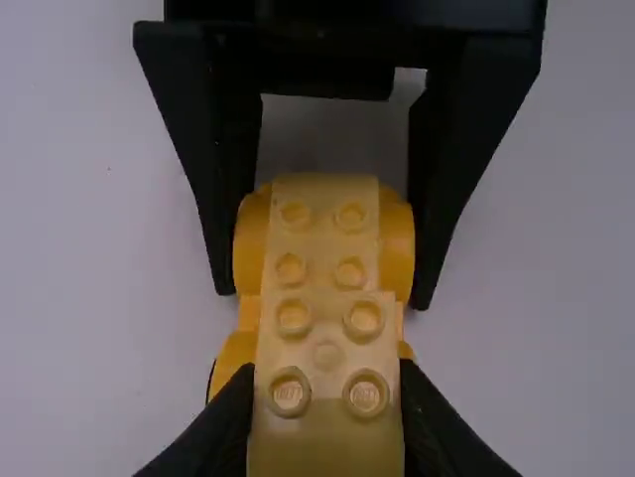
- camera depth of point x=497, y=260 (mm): 148
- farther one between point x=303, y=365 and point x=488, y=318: point x=488, y=318
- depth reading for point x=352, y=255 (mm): 100
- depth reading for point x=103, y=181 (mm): 161
